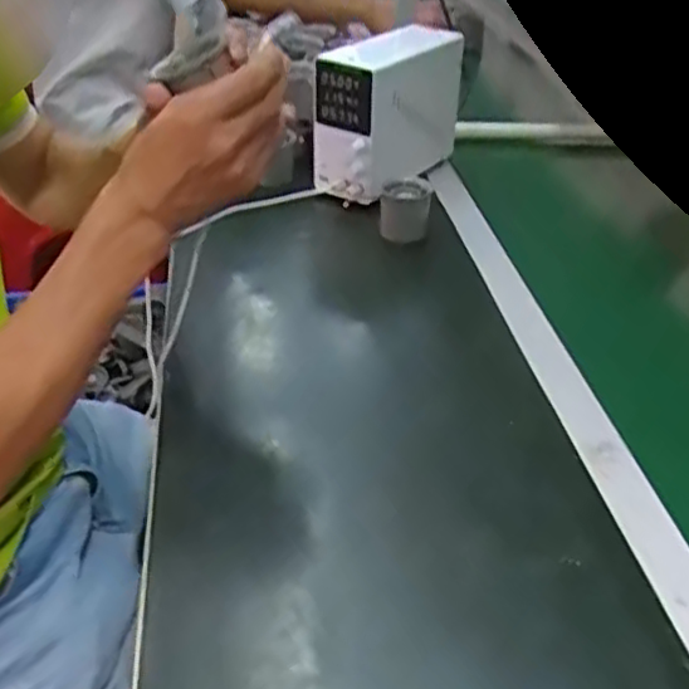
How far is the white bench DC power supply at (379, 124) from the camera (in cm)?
90.6
